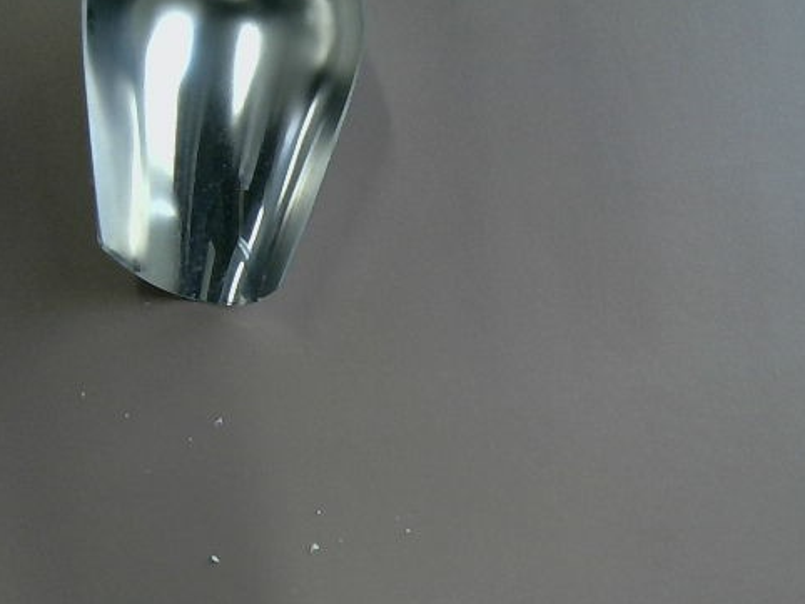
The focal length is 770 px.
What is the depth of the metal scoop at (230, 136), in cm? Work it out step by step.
Actual span ≈ 8.6 cm
Edge pixels: (91, 136), (336, 136)
Apparent span = 336 − 91 = 245 px
Distance = focal length × actual span ÷ apparent span = 770 × 8.6 ÷ 245 = 27.0 cm
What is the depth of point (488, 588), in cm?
31.6
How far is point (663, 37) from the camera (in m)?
0.32
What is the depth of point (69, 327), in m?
0.30
